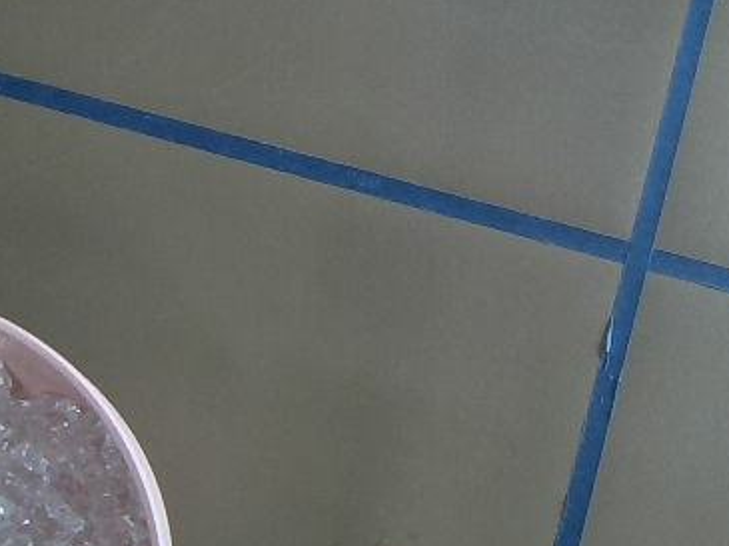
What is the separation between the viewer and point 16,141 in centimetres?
41.5

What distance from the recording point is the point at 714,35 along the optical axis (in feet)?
1.33

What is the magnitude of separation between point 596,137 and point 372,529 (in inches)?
7.62

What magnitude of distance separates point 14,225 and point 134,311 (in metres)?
0.06

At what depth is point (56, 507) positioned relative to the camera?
1.165 ft

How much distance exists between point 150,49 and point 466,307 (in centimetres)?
18.0

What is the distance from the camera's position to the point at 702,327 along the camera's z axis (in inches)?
15.19

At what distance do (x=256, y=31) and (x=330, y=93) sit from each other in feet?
0.14

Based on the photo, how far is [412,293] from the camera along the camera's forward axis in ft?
1.30

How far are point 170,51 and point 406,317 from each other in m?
0.16

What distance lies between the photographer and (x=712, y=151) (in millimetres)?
397

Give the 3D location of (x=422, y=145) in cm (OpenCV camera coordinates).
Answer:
(2.5, -5.6, 40.5)

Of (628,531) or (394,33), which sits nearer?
(628,531)

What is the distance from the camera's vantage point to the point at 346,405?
39.0cm

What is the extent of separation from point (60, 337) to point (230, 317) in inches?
2.81

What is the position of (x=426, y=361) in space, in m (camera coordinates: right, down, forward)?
(0.026, 0.037, 0.391)

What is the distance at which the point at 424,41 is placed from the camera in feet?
1.35

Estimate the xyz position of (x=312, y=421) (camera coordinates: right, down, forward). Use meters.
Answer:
(-0.022, 0.062, 0.390)

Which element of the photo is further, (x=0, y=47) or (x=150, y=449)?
(x=0, y=47)

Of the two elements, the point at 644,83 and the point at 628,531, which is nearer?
the point at 628,531

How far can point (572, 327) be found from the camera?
38.9 centimetres
